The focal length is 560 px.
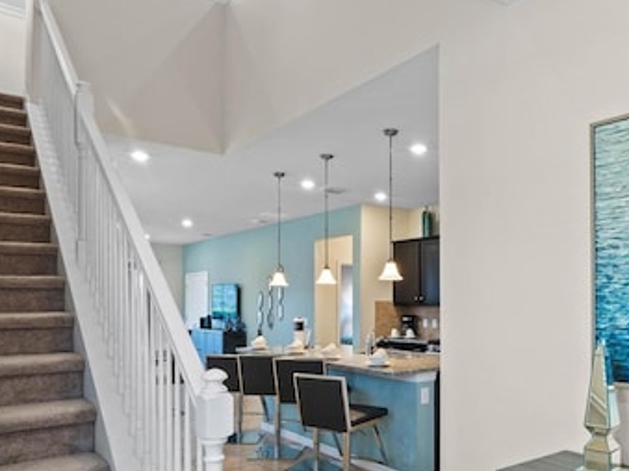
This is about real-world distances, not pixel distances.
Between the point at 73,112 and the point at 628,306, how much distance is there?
2.73 metres

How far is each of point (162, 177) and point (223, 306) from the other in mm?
4606

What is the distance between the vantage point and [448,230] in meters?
2.67

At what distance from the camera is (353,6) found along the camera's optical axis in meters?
3.37

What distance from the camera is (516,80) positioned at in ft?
7.66

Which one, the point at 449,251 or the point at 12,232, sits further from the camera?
the point at 12,232

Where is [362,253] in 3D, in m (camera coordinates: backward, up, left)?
(-7.07, -0.24, -0.64)

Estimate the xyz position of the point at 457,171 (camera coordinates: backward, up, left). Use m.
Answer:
(-2.63, 0.30, -0.69)

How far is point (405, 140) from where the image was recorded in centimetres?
425

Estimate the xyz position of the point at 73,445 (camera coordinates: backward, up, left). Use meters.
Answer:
(-2.26, -0.82, 0.90)

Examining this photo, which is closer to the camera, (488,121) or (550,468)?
(550,468)

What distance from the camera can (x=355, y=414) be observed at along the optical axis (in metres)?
3.66

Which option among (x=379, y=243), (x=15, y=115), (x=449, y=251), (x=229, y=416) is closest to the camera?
(x=229, y=416)

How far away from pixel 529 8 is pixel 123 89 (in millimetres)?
3261

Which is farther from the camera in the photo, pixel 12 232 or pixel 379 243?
pixel 379 243

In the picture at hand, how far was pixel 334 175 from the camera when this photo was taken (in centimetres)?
548

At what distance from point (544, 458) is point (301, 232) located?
6363 millimetres

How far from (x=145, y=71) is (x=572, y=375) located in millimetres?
3916

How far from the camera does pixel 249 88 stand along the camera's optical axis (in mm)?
4522

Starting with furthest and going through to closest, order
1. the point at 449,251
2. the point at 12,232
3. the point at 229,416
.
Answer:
the point at 12,232 → the point at 449,251 → the point at 229,416

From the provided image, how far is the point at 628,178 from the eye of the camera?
6.04 feet

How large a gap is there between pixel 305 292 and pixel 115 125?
3.94m

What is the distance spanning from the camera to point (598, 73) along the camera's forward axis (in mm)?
1989
